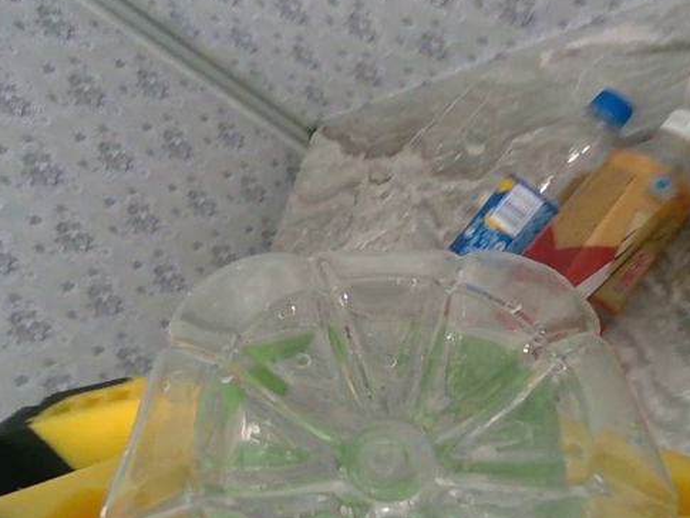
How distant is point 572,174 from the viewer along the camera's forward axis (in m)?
0.449

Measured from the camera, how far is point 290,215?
2.593ft

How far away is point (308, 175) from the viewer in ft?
2.640

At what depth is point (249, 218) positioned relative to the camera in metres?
0.846

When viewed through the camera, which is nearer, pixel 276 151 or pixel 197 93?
pixel 197 93

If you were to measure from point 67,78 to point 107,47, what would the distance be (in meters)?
0.069

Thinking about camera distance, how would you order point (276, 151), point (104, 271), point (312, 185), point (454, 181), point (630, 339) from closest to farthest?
1. point (630, 339)
2. point (454, 181)
3. point (104, 271)
4. point (312, 185)
5. point (276, 151)

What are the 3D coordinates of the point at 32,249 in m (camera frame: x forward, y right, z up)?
(0.666, -0.365, 0.011)

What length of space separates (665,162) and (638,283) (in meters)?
0.085

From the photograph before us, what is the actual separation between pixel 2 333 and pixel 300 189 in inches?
15.80

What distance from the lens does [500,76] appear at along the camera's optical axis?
22.66 inches

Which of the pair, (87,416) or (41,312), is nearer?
(87,416)

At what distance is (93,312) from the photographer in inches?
27.74

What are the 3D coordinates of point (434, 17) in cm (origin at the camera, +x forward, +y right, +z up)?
(59.1, 9.8, 26.3)

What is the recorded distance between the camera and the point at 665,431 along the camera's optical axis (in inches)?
12.77

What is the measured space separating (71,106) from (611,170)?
63.3 centimetres

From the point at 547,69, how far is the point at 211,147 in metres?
0.486

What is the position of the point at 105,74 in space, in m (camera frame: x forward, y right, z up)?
(0.725, -0.308, 0.239)

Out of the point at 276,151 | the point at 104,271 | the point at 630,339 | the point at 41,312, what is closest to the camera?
the point at 630,339

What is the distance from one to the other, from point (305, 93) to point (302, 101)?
25mm

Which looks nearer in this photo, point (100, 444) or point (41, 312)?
point (100, 444)

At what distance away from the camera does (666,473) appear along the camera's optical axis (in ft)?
0.226

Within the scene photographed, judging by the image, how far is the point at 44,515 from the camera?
0.066 m
